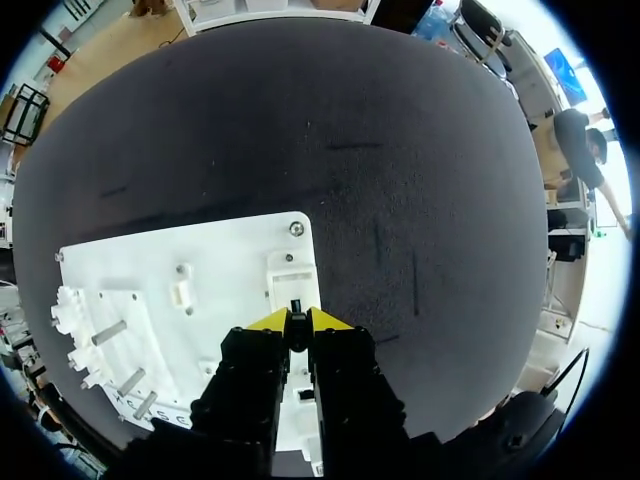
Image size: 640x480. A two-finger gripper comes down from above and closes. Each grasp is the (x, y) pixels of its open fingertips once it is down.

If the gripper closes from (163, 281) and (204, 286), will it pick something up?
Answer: Yes

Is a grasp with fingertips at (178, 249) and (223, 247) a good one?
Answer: No

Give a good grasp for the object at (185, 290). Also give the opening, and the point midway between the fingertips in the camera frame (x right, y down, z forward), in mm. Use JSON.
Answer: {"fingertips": [[166, 292], [203, 293]], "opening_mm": 32, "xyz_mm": [-88, 42, 127]}

